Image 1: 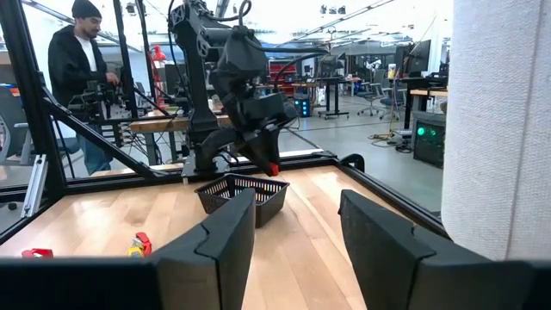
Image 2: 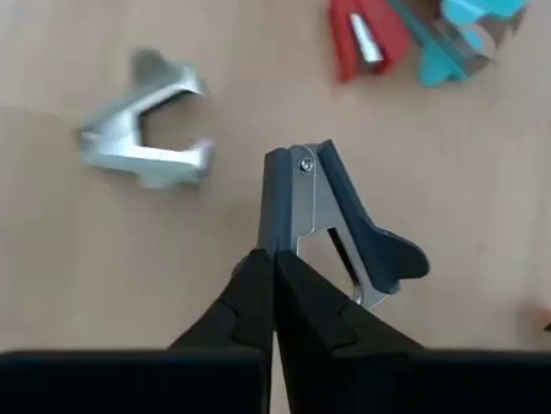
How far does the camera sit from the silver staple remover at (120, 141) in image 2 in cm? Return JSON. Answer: {"estimate_cm": 14}
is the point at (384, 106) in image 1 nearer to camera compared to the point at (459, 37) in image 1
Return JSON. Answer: {"estimate": false}
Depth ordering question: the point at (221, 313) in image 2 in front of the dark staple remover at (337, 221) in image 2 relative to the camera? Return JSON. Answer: {"estimate": true}
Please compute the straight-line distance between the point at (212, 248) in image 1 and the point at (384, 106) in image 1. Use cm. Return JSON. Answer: {"estimate_cm": 567}
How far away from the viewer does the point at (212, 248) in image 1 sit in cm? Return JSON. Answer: {"estimate_cm": 6}
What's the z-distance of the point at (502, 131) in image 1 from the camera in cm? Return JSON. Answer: {"estimate_cm": 12}
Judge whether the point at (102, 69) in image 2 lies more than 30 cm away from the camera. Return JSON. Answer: {"estimate": false}
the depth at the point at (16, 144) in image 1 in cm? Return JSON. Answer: {"estimate_cm": 240}
